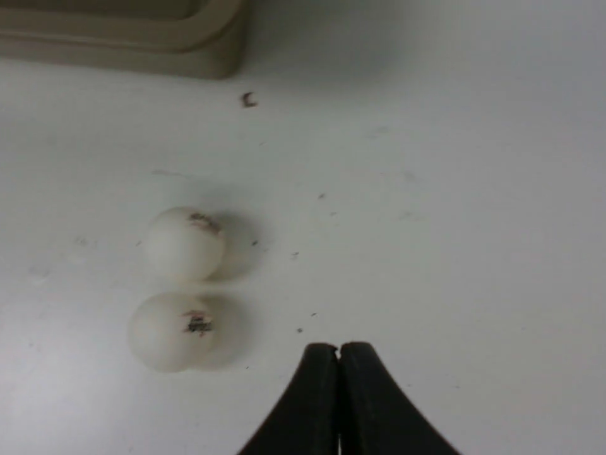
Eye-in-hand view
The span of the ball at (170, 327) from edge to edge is 4 centimetres.
